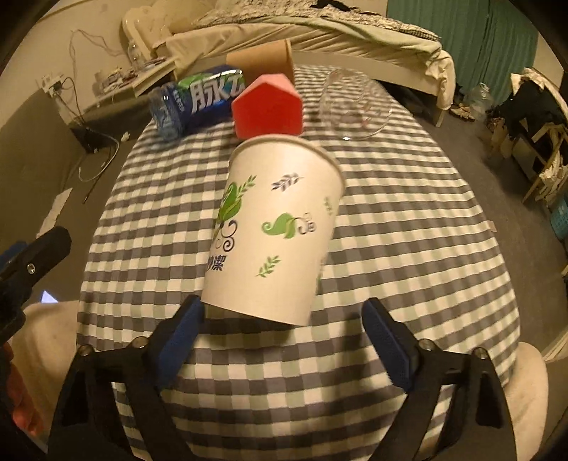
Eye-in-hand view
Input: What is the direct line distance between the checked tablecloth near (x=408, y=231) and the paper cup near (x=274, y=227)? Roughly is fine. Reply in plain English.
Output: Roughly 5 inches.
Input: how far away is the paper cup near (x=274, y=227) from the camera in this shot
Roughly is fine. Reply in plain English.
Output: 3 inches.
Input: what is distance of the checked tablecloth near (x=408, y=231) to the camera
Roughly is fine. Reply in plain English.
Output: It's 6 inches away.
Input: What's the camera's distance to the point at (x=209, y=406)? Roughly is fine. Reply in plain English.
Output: Somewhere near 4 inches.
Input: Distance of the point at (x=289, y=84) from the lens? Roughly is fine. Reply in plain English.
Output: 7 inches from the camera.
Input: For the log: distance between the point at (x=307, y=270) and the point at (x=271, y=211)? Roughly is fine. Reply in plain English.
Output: 1 inch or so.
